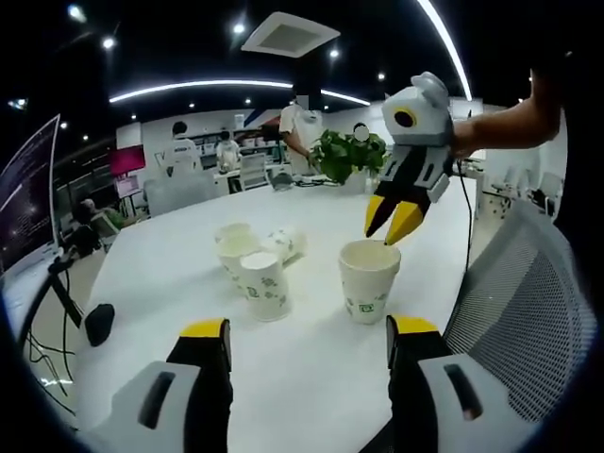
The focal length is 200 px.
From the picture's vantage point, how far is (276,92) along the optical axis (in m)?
4.689

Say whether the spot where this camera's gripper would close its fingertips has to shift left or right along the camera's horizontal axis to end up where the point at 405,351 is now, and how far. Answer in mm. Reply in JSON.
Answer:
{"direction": "right", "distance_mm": 43}

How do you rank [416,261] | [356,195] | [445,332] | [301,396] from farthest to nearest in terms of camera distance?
1. [356,195]
2. [416,261]
3. [445,332]
4. [301,396]

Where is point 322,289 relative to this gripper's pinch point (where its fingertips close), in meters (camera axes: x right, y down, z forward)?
(0.028, 0.052, 0.187)

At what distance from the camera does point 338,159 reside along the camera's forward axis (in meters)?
0.808

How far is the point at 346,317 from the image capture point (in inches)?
9.79

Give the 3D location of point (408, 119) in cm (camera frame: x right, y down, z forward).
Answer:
(11.0, -11.5, 17.3)

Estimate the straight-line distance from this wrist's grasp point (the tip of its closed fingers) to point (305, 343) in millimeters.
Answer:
130

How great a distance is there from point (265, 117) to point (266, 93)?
3.284ft

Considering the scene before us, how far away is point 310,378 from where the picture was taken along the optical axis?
0.167 metres

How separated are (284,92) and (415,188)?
596.2 cm

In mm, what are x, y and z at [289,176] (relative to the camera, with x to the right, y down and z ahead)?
(-101, -292, 1139)

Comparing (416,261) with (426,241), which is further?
(426,241)

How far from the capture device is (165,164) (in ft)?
5.905

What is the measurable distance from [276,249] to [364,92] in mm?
5944

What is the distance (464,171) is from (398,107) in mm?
3286

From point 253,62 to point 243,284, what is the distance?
158.89 inches

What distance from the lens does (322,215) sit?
25.64 inches

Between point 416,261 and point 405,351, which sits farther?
point 416,261

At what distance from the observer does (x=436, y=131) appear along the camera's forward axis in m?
0.164

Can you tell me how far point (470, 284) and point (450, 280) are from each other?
0.053 metres

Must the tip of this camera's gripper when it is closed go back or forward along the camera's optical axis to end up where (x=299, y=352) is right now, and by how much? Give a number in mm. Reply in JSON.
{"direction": "forward", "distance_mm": 77}

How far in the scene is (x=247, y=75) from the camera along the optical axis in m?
3.050

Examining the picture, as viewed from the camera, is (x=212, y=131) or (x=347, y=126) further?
(x=347, y=126)

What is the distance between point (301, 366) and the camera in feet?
0.599

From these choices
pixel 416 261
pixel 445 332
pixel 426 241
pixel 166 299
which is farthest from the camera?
pixel 426 241

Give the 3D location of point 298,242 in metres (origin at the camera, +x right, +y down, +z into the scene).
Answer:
(-0.016, 0.032, 0.394)
